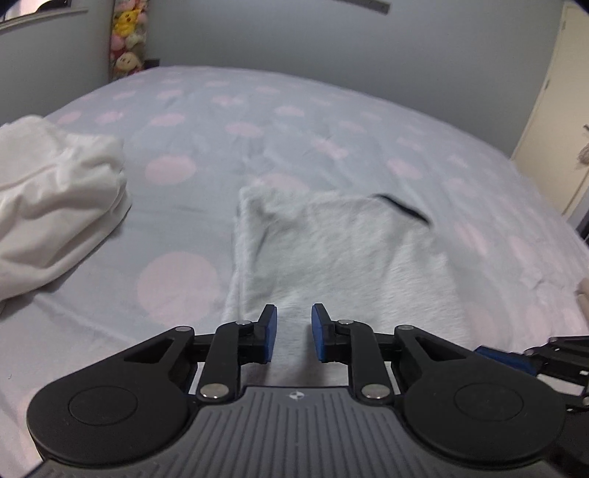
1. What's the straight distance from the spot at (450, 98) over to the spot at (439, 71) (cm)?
My estimate is 21.7 cm.
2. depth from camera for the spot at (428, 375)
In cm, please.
It's about 6.1 cm away.
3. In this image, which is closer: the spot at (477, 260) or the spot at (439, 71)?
The spot at (477, 260) is nearer the lens.
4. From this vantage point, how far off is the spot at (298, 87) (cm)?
The spot at (298, 87) sits about 77.7 cm away.
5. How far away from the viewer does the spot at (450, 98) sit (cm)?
152.1 cm from the camera.
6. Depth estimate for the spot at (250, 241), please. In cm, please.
21.7 cm or so.
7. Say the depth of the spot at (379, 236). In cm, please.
Looks like 25.5 cm.
